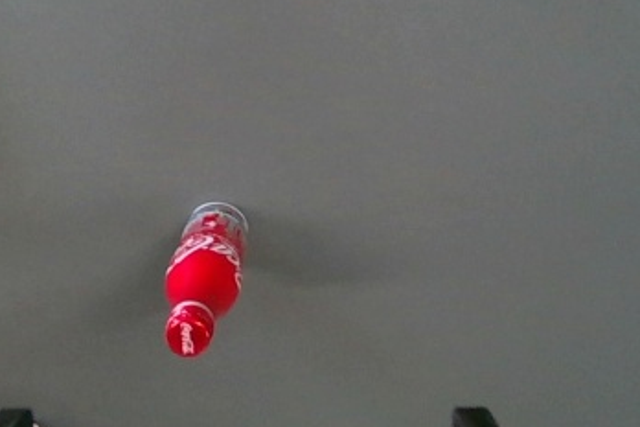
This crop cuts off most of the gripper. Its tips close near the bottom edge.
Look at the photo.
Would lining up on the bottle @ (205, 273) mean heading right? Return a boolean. False
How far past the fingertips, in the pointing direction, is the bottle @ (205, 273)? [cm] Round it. Approximately 31 centimeters.
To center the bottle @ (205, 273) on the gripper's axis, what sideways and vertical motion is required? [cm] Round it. 4 centimeters to the left, 5 centimeters down.
